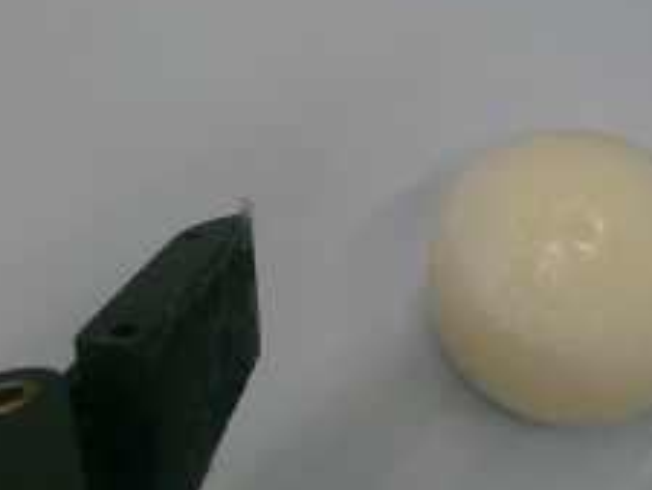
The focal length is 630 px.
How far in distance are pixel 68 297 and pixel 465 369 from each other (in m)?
0.10

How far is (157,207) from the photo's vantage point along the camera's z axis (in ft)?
0.60

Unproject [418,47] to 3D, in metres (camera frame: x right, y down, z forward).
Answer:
(0.031, -0.067, 0.208)

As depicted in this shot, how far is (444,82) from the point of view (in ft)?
0.65

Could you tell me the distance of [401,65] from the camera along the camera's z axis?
204 mm

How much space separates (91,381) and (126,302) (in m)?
0.01

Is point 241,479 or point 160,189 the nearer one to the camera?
point 241,479

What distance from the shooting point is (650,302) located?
12.0 centimetres

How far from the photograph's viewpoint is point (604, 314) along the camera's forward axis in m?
0.12

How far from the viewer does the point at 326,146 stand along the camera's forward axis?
0.19m

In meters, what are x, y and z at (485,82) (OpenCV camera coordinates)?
(0.052, -0.053, 0.198)

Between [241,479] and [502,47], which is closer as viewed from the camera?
[241,479]

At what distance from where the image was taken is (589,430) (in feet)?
0.46

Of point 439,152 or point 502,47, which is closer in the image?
point 439,152

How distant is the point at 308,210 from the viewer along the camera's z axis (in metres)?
0.18

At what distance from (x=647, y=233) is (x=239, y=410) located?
0.10m

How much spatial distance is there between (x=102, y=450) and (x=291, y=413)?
81 mm
